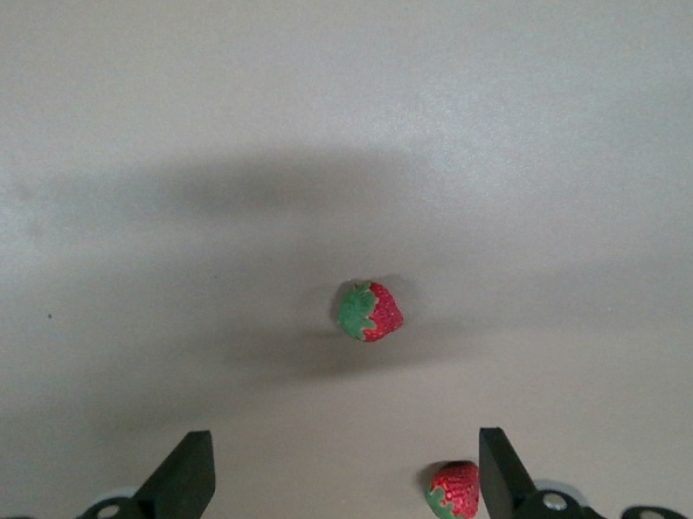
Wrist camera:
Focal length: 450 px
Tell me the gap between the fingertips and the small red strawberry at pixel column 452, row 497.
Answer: 0.13 m away.
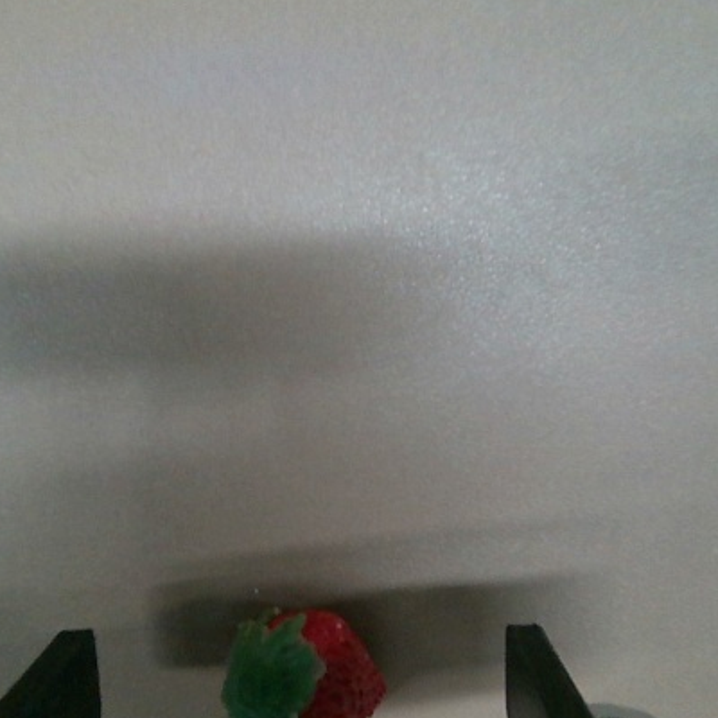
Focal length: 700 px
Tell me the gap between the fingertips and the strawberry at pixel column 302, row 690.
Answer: 0.02 m away.
